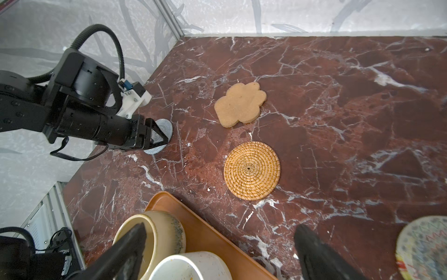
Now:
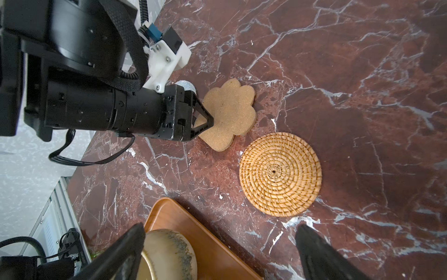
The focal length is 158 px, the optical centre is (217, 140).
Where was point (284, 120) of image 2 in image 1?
[257, 133]
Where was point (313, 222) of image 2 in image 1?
[274, 203]
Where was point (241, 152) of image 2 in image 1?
[226, 156]
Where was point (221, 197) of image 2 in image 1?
[208, 189]
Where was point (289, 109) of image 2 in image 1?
[261, 126]
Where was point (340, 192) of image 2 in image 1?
[292, 181]
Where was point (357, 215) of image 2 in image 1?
[302, 196]
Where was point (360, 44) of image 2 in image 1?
[305, 88]
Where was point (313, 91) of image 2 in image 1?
[277, 115]
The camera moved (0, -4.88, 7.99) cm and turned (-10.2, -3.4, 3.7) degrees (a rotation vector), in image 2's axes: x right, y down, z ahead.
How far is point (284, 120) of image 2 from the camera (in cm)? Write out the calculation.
Same point in image 1: (257, 133)
Lens distortion: small
Without the rotation = (257, 133) rotated by (10.2, 3.4, -3.7) degrees = (267, 101)
Shift in y = 101 − 120 = -19 px
Pixels from centre = 101 − 140 = -39 px
Depth = (focal length × move down − pixels from centre × move ahead) ÷ shift = (158 × (-4.88) − (-39) × 7.99) ÷ (-19) = (-771.04 − (-311.61)) ÷ (-19) = -459.43 ÷ (-19) = 24.2 cm
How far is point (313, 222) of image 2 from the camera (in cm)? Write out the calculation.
Same point in image 1: (274, 203)
Lens distortion: small, but non-square pixels can throw off triangulation
Depth ≈ 18.7 cm
